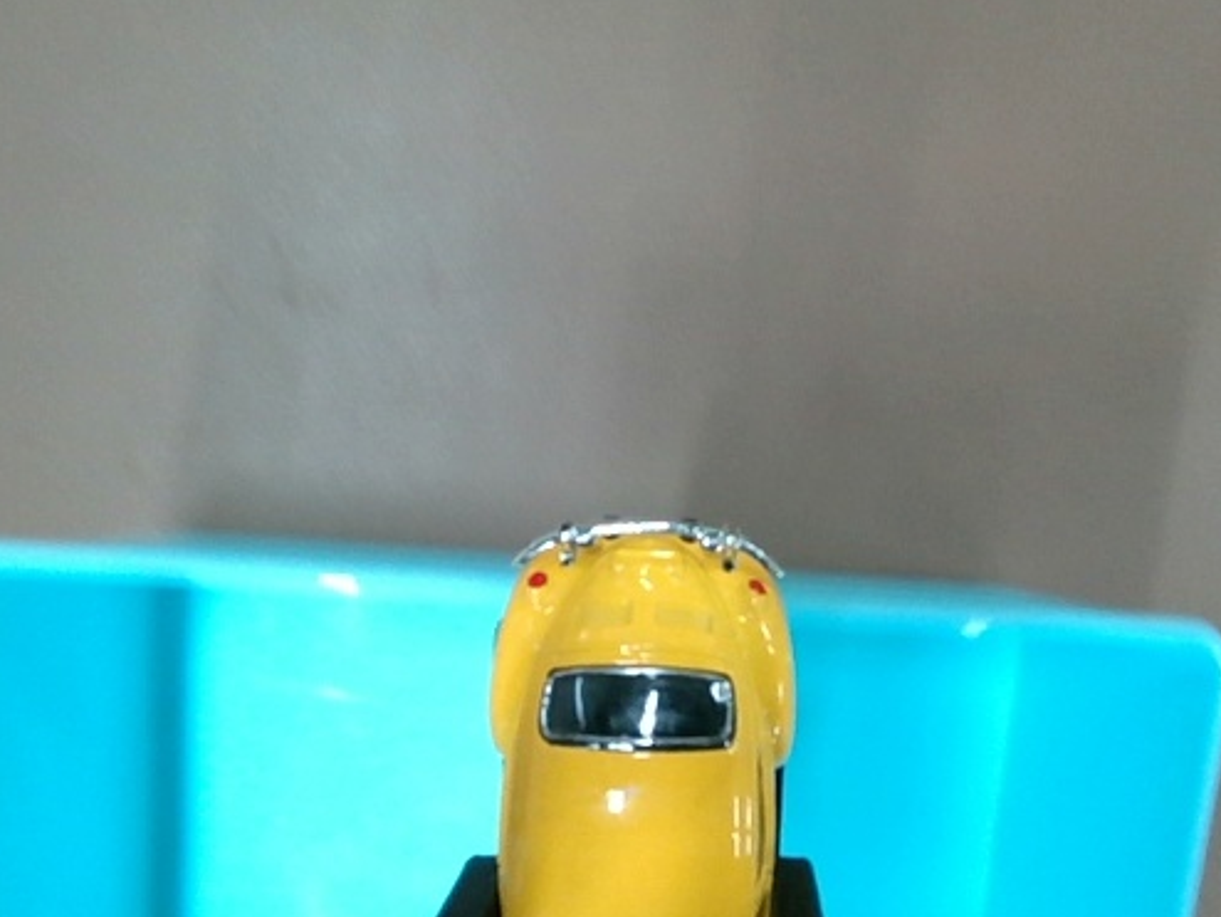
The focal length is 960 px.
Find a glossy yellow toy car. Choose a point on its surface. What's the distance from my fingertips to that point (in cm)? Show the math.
Where the fingertips would meet: at (637, 911), depth ≈ 16.4 cm
Glossy yellow toy car: at (643, 673), depth ≈ 13.9 cm
Forward = object depth − fingertip depth = 13.9 − 16.4 = -2.5 cm
Right of the fingertips ≈ 0.3 cm
Down from the fingertips ≈ -4.4 cm
Straight-line distance = √(forward² + right² + down²) = √((-2.5)² + 0.3² + (-4.4)²) = 5.1 cm
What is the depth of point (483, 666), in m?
0.325
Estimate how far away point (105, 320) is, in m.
0.296
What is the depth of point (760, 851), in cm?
14.2
